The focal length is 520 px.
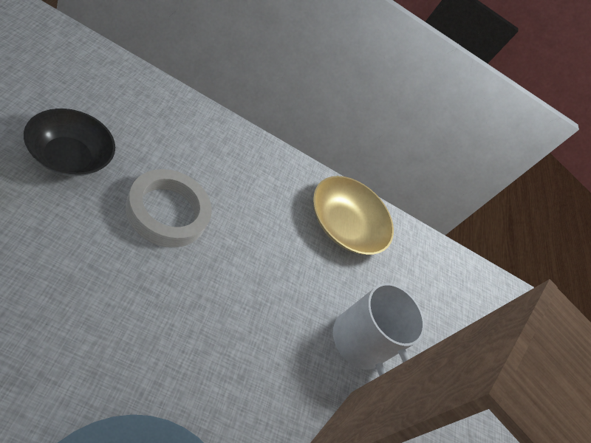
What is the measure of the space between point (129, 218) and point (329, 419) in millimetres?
352

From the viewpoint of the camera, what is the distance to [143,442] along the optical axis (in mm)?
516

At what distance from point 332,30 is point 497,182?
0.547 m

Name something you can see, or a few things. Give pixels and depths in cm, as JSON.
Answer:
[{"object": "bowl", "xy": [353, 215], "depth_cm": 85.3}, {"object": "mug", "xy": [366, 335], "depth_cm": 65.0}]

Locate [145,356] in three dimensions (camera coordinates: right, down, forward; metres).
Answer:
(-0.167, 0.149, 0.575)

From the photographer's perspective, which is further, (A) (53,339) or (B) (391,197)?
(B) (391,197)

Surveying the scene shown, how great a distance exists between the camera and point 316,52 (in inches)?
45.04

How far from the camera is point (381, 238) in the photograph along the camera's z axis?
0.835 m

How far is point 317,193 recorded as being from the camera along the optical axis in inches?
32.00

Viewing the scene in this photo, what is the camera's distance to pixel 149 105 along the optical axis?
785 millimetres

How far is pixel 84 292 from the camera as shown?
1.912 feet

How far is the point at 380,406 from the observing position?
509mm

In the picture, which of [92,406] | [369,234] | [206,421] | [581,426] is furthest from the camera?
[369,234]

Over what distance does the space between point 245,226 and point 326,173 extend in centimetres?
21.1

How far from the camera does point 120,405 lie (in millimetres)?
535

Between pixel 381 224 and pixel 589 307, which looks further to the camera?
pixel 589 307

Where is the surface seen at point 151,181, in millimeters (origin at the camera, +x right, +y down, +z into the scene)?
(-188, -53, 680)

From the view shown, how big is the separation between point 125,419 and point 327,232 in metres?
0.378
